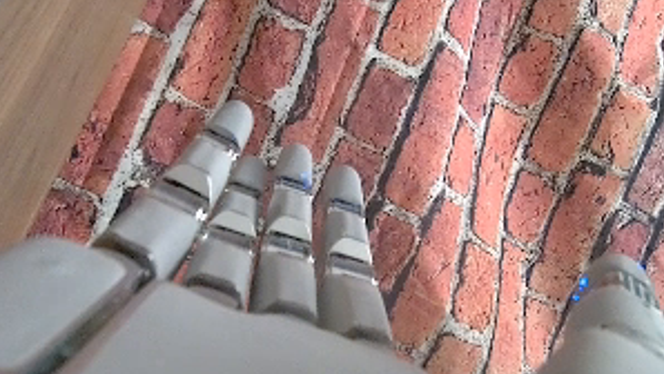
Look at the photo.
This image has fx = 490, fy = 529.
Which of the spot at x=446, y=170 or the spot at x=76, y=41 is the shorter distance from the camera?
the spot at x=76, y=41
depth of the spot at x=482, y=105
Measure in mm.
about 656 mm
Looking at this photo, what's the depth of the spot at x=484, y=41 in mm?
about 659 mm
